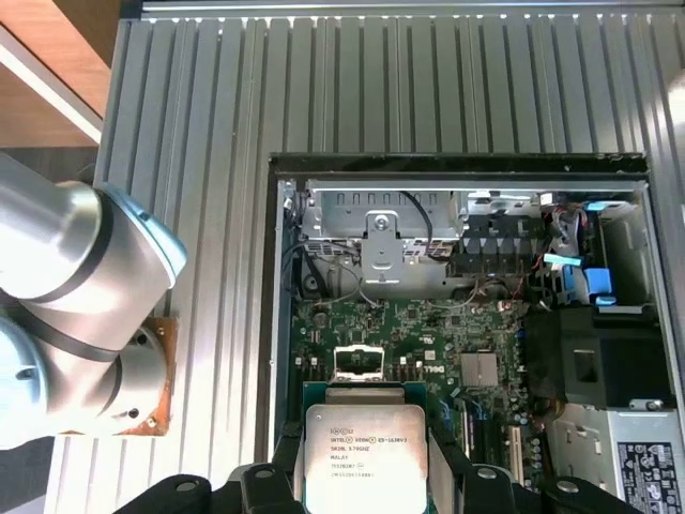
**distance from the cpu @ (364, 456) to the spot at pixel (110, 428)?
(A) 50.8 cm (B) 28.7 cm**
(A) 50.8 cm

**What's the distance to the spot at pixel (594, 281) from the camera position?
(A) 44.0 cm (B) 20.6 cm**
(A) 44.0 cm

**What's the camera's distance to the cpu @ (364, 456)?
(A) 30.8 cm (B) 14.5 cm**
(B) 14.5 cm

